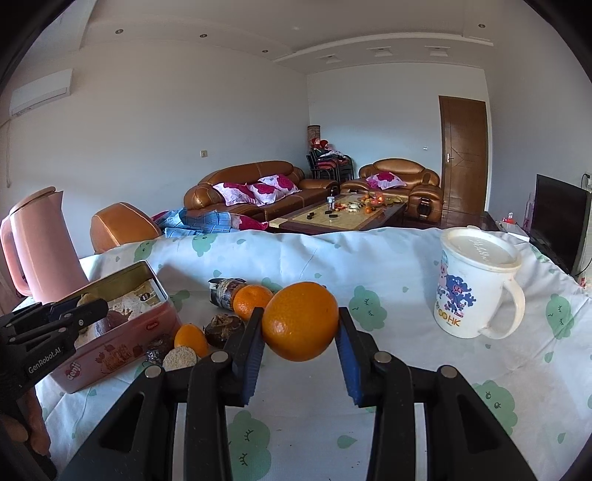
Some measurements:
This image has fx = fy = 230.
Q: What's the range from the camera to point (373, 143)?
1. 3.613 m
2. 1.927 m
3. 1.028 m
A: 1.
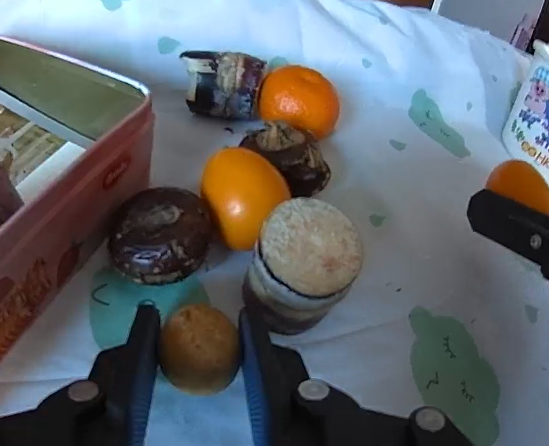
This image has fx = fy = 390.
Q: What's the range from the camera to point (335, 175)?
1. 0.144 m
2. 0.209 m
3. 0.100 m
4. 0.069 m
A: 2.
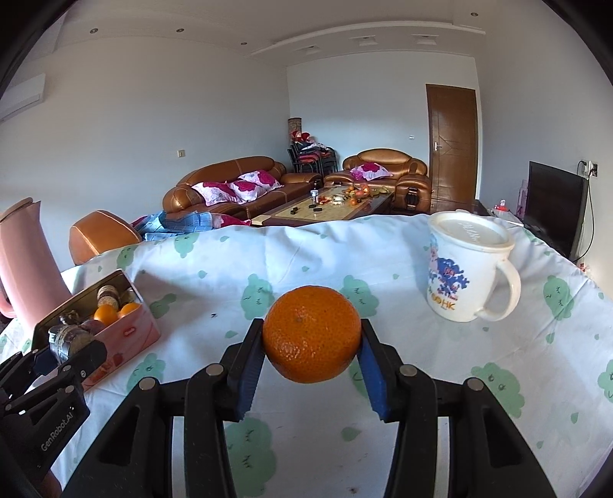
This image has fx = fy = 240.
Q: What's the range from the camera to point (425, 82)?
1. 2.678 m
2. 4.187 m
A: 1.
